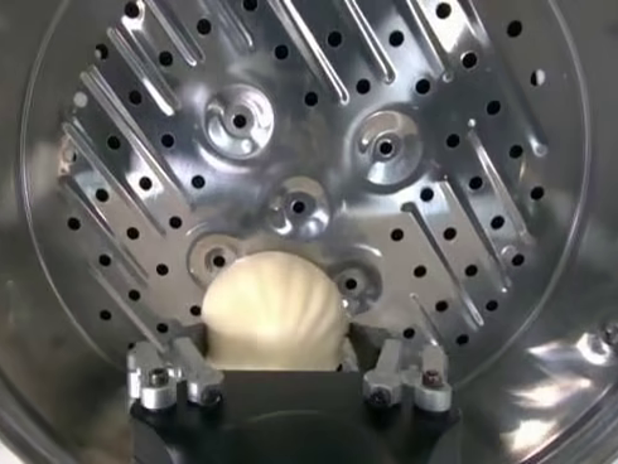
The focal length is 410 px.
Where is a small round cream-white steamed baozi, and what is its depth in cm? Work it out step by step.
Position in the image: (274, 313)
Edge pixels: (206, 310), (344, 310)
Size in pixels = 344 - 206 = 138 px
True size ≈ 7.7 cm
Depth = focal length × true size / size in pixels = 410 × 7.7 / 138 = 22.9 cm
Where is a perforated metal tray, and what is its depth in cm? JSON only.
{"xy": [384, 214], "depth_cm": 21.2}
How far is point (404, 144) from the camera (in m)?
0.202
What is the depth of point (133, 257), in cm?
22.4
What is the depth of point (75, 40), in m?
0.190
